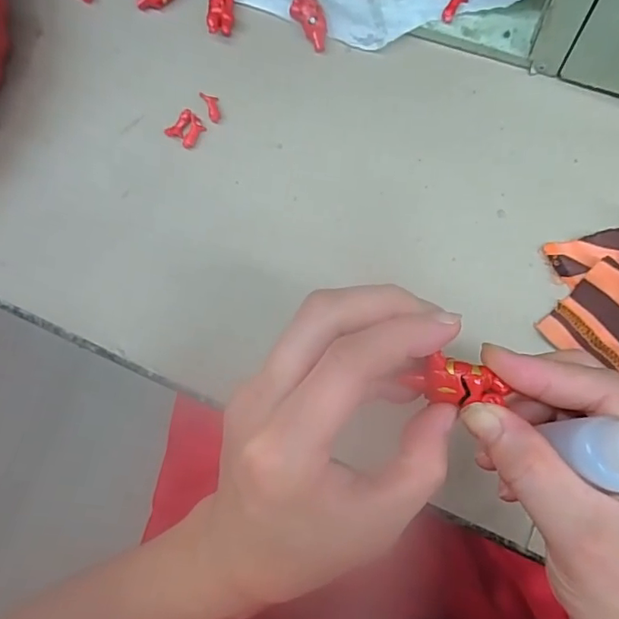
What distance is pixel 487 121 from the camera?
1.080 feet

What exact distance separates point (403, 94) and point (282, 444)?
25.7cm

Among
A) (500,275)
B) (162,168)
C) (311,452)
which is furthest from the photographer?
(162,168)

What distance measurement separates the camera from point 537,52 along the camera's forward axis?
0.31m

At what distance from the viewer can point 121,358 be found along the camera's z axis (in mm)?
337

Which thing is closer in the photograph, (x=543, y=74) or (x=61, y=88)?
(x=543, y=74)

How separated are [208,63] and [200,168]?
0.248ft

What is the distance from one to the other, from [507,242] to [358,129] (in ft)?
0.39

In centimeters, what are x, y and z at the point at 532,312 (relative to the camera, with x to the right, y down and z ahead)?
(13.1, 0.2, 30.6)

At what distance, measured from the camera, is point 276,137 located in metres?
0.35

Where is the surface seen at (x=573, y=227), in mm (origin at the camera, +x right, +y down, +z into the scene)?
(158, -49, 311)

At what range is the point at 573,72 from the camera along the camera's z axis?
0.31m

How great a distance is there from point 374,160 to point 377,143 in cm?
1.1

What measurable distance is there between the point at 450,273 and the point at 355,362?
0.17 m

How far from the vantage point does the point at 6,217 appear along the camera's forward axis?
364mm

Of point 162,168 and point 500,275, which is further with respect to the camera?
point 162,168

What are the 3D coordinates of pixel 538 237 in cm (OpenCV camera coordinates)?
(13.9, -4.4, 31.5)

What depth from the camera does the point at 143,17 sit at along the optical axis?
371 millimetres

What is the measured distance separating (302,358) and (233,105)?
0.24 metres

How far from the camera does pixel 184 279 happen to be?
1.135 feet

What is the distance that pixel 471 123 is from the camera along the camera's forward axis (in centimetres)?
33.0

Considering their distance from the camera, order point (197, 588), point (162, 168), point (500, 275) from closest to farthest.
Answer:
point (197, 588) → point (500, 275) → point (162, 168)

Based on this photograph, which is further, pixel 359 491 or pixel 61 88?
pixel 61 88
